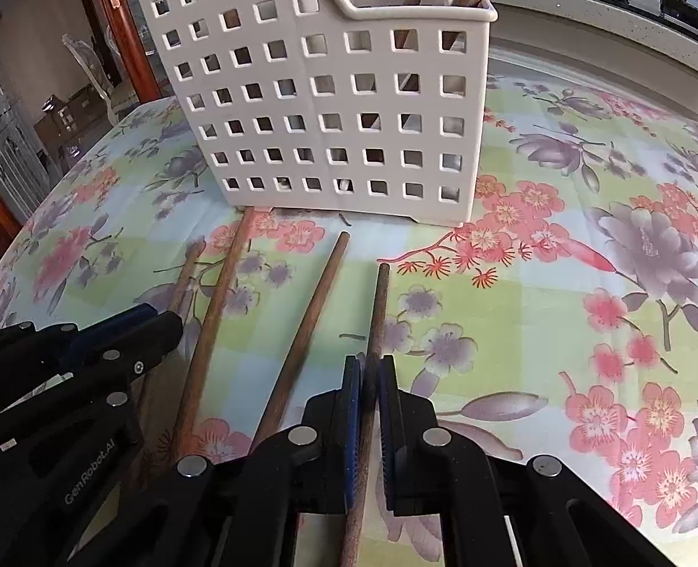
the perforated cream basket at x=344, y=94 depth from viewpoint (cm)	12.6
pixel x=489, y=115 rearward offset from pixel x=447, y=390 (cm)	11.7
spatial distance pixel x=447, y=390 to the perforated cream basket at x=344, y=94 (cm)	12.1
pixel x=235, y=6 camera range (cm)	10.0
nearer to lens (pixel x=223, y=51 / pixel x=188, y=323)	pixel x=223, y=51
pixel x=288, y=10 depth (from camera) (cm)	9.9
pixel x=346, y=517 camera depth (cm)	10.1
